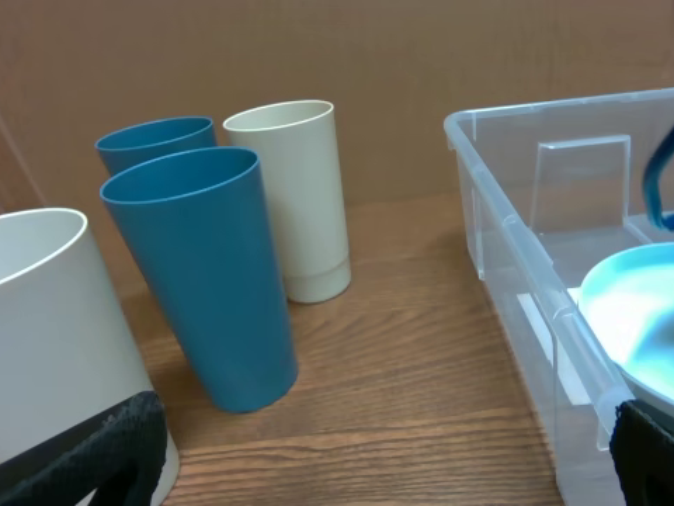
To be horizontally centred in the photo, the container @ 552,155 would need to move left.
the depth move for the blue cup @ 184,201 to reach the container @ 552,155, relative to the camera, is farther
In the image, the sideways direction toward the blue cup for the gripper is left.
